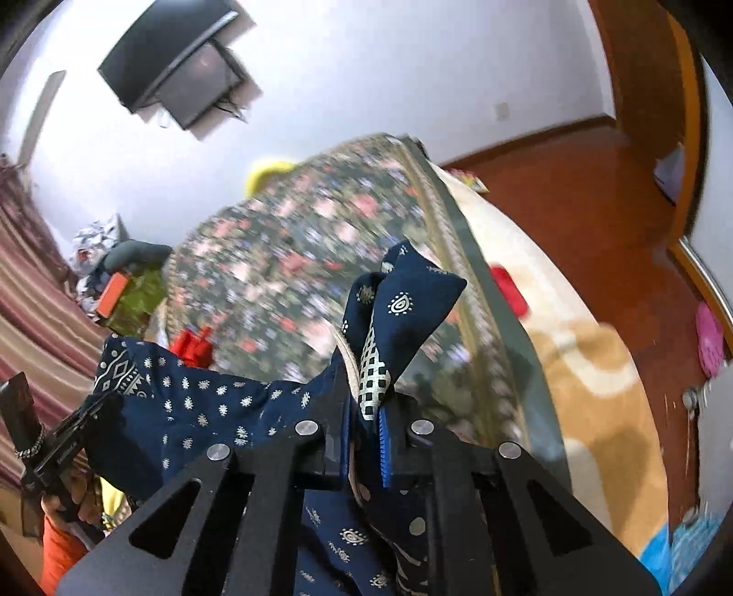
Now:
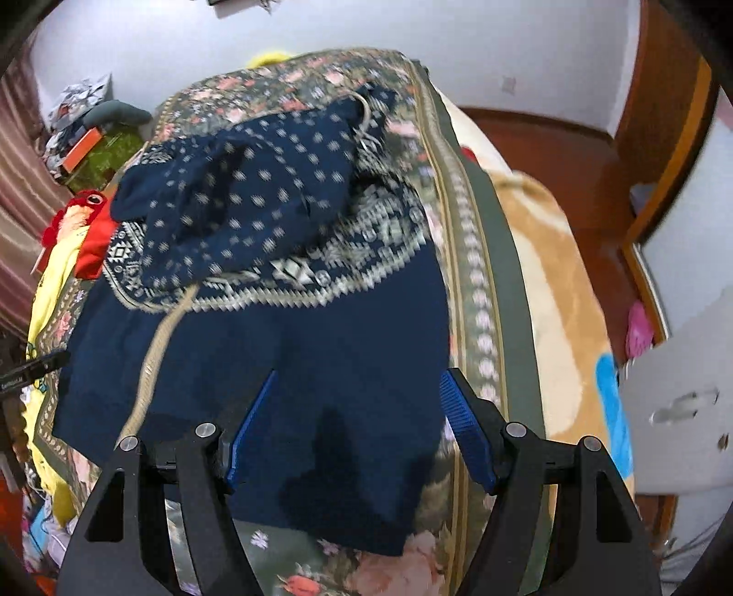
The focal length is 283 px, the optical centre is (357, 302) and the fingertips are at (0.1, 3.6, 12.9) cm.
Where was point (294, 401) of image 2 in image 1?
out of view
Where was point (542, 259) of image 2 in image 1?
[602, 469]
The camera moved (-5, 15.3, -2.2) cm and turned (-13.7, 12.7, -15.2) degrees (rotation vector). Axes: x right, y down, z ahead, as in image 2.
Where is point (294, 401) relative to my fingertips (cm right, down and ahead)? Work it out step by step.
Match in image 1: out of view, so can't triangulate
Estimated depth ~ 16.3 cm
Right of the camera ~ -3.9 cm
Down from the camera ~ 6.1 cm
Offset = (right, down, depth) - fingertips = (-3.9, 6.1, 16.3) - (0.1, 3.6, 12.9) = (-4.0, 2.5, 3.4) cm
If I closed now, would that point be between the fingertips? no
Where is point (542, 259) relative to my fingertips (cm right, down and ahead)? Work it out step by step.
Match in image 1: (602, 469)
Lens distortion: too large to triangulate
Estimated depth ~ 20.8 cm
Right of the camera ~ 16.3 cm
Down from the camera ~ -3.8 cm
Offset = (right, down, depth) - fingertips = (16.3, -3.8, 20.8) - (0.1, 3.6, 12.9) = (16.2, -7.4, 7.9) cm
If I closed now, would that point be between the fingertips? no
